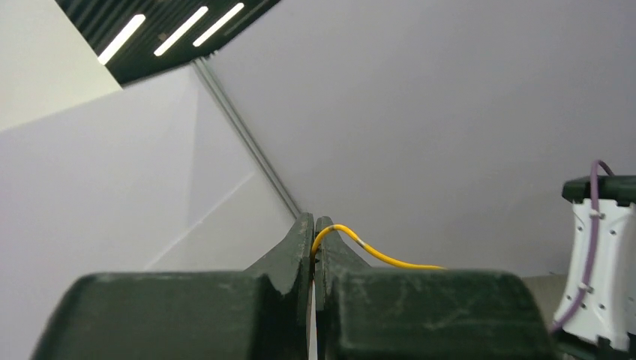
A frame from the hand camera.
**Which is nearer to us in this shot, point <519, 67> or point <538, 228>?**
point <519, 67>

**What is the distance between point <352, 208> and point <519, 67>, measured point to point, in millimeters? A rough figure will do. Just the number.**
560

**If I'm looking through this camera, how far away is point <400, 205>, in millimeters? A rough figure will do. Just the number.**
937

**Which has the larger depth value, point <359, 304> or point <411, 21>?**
point <411, 21>

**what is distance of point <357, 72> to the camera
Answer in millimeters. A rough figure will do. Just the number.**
794

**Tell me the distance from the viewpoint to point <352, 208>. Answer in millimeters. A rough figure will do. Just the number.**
1005

